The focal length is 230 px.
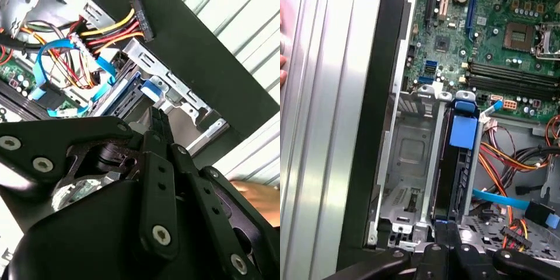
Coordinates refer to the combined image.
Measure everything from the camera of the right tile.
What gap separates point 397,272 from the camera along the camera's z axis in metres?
0.099

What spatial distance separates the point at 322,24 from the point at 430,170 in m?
0.305

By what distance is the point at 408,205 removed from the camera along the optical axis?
0.839 ft

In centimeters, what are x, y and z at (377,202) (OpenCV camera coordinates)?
(-3.5, 5.1, 19.2)

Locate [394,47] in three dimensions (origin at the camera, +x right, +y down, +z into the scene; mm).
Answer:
(-20, -74, 186)

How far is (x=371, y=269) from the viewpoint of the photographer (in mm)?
93

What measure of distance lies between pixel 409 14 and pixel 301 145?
0.271 metres

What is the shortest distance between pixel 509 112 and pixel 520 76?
0.054m

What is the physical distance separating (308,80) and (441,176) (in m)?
0.280

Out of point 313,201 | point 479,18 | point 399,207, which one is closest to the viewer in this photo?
point 399,207

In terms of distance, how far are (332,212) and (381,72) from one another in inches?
10.45

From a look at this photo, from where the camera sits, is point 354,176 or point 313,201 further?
point 313,201

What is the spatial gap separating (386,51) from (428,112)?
0.147m

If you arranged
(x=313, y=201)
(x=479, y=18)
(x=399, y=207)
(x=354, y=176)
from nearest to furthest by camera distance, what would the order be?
(x=354, y=176) < (x=399, y=207) < (x=479, y=18) < (x=313, y=201)

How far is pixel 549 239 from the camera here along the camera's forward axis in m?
0.259

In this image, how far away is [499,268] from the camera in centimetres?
10.3

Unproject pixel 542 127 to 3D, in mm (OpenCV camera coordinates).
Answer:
(188, -19, 343)

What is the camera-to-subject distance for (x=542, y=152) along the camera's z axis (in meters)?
0.295

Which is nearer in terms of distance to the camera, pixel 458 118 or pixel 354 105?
pixel 458 118

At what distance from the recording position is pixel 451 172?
0.203m

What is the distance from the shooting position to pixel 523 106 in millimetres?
335

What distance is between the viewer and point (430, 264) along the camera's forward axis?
3.71 inches

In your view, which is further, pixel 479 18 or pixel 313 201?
pixel 313 201
